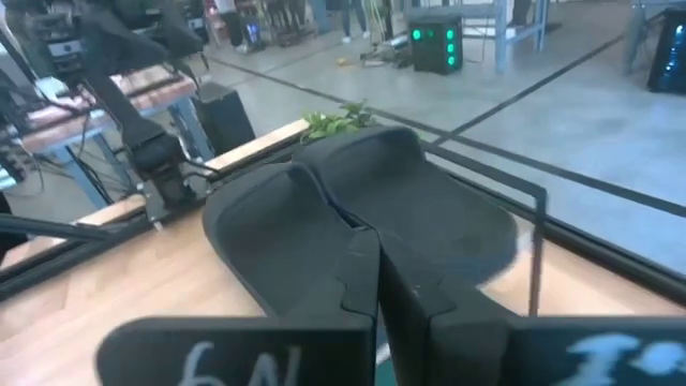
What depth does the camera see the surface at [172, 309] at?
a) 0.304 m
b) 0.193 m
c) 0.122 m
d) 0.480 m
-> d
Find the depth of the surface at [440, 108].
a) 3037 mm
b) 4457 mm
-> a
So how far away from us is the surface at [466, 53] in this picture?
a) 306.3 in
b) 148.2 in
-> b
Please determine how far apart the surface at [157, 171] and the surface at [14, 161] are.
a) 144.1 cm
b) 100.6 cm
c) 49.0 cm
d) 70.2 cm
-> a
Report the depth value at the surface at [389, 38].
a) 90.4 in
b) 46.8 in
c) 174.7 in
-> c
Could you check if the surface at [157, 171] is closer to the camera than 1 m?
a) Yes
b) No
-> a
